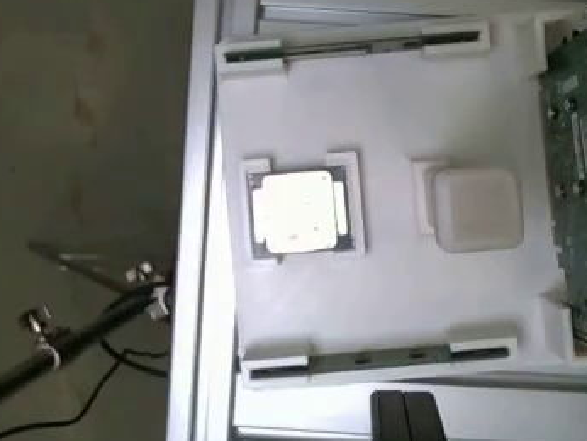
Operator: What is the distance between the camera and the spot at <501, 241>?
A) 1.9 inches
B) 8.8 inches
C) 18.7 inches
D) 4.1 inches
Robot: B) 8.8 inches
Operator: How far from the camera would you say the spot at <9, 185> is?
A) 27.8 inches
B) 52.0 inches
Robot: B) 52.0 inches
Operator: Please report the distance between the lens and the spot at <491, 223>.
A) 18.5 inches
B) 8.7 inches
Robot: B) 8.7 inches
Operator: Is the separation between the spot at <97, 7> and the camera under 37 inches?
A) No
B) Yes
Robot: A) No
